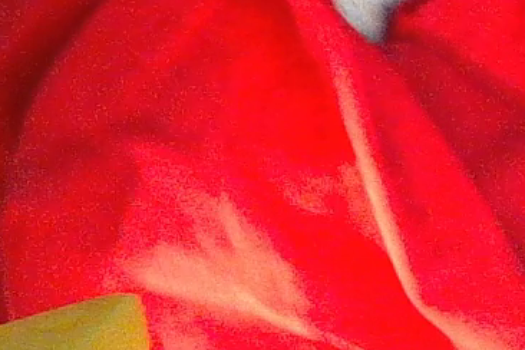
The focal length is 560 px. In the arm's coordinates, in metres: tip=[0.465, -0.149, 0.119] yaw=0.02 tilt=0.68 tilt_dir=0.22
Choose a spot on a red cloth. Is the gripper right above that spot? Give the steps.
Red cloth: at (126, 92)
Spot straight below the gripper: (147, 155)
Error right in the picture ≈ -0.001 m
Error up in the picture ≈ 0.017 m
Picture right, in the arm's axes = (cos(yaw), sin(yaw)) = (cos(0.02), sin(0.02)) = (1.000, 0.020)
Picture up, in the arm's axes = (-sin(yaw), cos(yaw)) = (-0.020, 1.000)
Move = error right × picture right + error up × picture up = -0.001 × (1.000, 0.020) + 0.017 × (-0.020, 1.000) = (-0.001, 0.017) m
New position = tip + move = (0.465, -0.149) + (-0.001, 0.017) = (0.464, -0.132) m
Length of the move = √((-0.001)² + 0.017²) = 0.017 m
Lined up (within 0.02 m)? 0.017 < 0.02, so yes
